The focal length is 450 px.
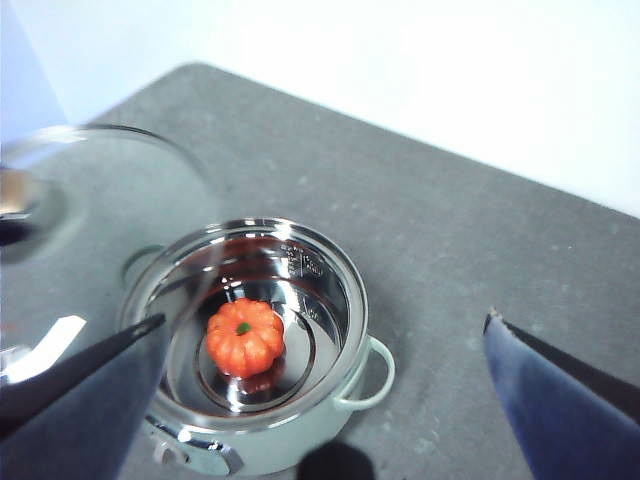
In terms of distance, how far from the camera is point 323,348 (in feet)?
1.683

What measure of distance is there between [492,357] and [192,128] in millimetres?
808

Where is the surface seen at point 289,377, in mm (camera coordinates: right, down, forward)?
(-42, 152, 495)

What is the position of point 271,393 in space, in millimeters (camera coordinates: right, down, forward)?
(-60, 165, 482)

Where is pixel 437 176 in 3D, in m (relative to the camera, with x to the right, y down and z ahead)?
(0.184, -0.105, 0.760)

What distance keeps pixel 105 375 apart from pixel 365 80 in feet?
2.562

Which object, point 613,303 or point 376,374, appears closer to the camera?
point 376,374

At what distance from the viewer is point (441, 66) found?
0.710m

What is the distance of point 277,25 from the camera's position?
2.680 ft

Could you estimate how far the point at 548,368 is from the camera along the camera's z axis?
0.327 ft

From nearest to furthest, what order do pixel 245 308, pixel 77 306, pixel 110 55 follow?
pixel 245 308, pixel 77 306, pixel 110 55

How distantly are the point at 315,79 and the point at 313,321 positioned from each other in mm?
516

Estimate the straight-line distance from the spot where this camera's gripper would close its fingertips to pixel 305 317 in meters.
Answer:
0.413

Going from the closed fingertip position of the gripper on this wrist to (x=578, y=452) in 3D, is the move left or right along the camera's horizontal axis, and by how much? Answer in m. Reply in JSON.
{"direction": "right", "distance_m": 0.050}

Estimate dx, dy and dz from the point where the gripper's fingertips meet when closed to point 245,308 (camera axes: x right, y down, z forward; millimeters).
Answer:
(-84, 46, 326)

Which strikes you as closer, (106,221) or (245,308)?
(245,308)

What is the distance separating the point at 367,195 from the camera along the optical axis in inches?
28.74

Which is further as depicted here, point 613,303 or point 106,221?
point 106,221

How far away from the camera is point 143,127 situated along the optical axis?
837 mm

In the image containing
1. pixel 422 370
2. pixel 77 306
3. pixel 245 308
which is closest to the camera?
pixel 245 308

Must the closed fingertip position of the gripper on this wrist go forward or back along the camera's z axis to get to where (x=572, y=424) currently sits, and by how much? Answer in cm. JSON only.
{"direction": "back", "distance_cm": 4.1}

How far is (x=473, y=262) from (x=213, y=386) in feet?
1.271

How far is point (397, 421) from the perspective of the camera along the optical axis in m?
0.497

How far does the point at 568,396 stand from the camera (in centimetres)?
9.3

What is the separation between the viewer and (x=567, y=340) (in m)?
0.566

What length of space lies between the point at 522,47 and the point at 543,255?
0.961 ft

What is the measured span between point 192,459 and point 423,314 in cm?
32.3
